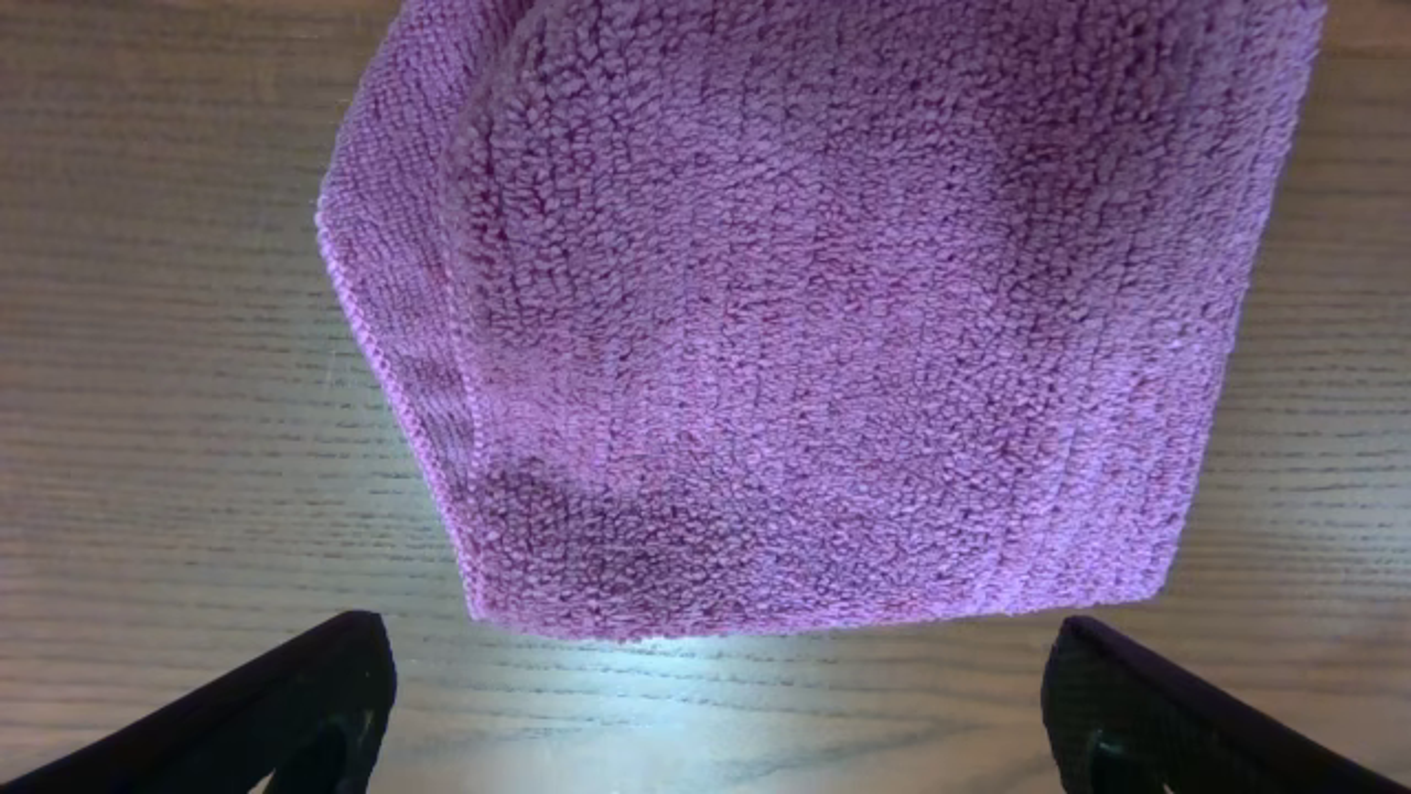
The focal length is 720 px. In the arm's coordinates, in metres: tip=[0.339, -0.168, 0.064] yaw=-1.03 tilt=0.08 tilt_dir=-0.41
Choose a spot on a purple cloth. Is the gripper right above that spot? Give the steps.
Purple cloth: pixel (790, 261)
Where the gripper would land: (690, 463)
Offset right in the picture ~ 0.017 m
Offset up in the picture ~ 0.041 m
Picture right, in the arm's axes = (cos(yaw), sin(yaw)) = (cos(-1.03), sin(-1.03)) = (0.515, -0.857)
Picture up, in the arm's axes = (-sin(yaw), cos(yaw)) = (0.857, 0.515)
Move = offset right * picture right + offset up * picture up = 0.017 * (0.515, -0.857) + 0.041 * (0.857, 0.515) = (0.044, 0.007) m
Goal = tip + move = (0.339, -0.168) + (0.044, 0.007) = (0.383, -0.161) m
Length of the move = sqrt(0.044**2 + 0.007**2) = 0.045 m
Lined up (within 0.02 m)? 0.045 >= 0.02, so no
